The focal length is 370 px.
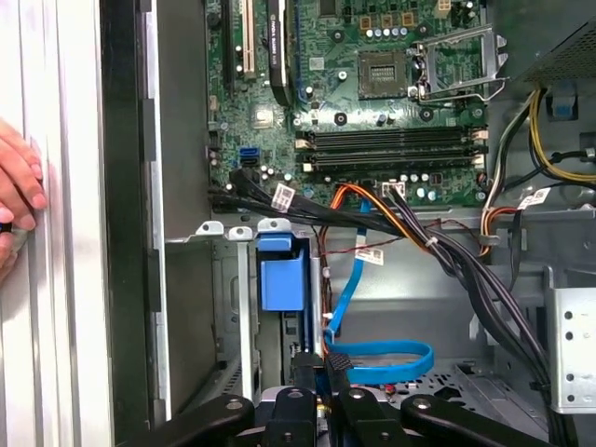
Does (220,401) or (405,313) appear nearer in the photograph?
(220,401)

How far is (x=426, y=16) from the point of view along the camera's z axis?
0.323 m

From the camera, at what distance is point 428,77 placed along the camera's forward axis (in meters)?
0.316

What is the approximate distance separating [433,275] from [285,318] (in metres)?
0.196

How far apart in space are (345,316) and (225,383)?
0.125 metres

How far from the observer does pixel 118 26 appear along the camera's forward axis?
182mm

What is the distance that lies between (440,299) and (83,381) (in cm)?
36.0

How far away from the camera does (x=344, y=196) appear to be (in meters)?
0.296

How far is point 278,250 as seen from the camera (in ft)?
0.637

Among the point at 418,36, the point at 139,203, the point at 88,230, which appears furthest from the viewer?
the point at 88,230

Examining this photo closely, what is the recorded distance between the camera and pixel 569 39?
0.224m

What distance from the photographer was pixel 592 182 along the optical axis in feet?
0.894

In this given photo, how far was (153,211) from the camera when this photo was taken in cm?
18.7

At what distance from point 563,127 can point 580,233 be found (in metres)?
0.169

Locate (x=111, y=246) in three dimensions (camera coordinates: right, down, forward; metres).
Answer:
(-0.091, 0.009, 0.182)

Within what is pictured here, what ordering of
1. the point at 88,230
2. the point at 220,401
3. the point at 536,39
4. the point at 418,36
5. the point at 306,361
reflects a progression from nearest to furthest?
1. the point at 220,401
2. the point at 306,361
3. the point at 536,39
4. the point at 418,36
5. the point at 88,230

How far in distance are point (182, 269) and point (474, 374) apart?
0.266 m

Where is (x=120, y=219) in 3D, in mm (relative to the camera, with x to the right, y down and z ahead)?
(-87, -4, 182)

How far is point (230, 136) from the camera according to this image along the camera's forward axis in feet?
1.104

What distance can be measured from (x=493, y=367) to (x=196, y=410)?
309 millimetres

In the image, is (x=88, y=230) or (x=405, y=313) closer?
(x=405, y=313)

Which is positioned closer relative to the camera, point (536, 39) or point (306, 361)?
point (306, 361)

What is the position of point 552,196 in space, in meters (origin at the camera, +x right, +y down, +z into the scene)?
(0.229, -0.027, 0.326)
